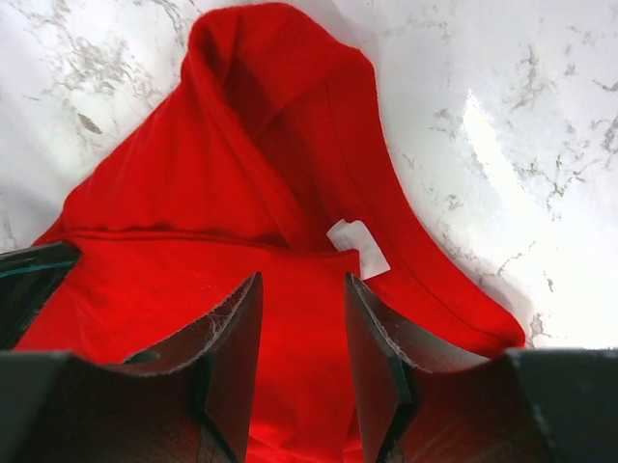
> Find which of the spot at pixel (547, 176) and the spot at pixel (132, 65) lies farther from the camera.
spot at pixel (132, 65)
